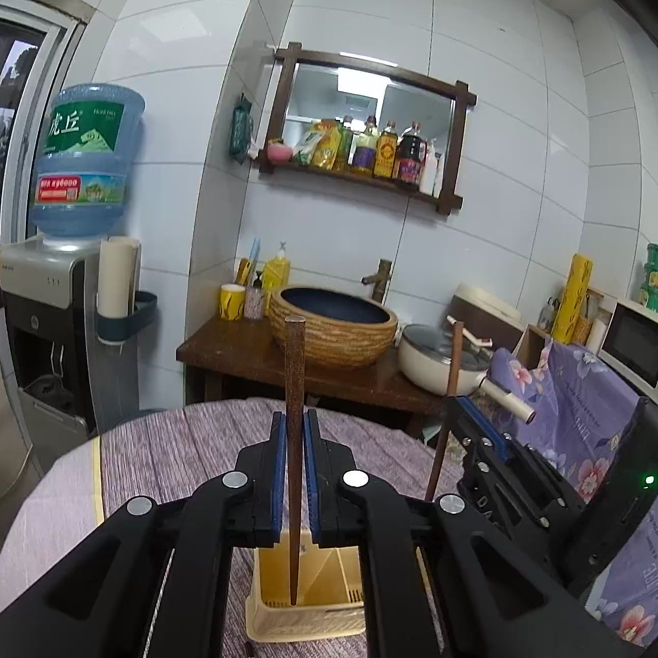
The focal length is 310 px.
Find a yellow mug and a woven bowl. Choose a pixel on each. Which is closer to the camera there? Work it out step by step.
Yellow mug: pixel (232, 295), depth ≈ 101.0 cm
Woven bowl: pixel (350, 330), depth ≈ 74.8 cm
Compare the depths: 74.8 < 101.0
Closer: woven bowl
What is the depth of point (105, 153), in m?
0.506
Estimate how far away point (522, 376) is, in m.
0.711
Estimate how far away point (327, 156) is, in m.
0.894
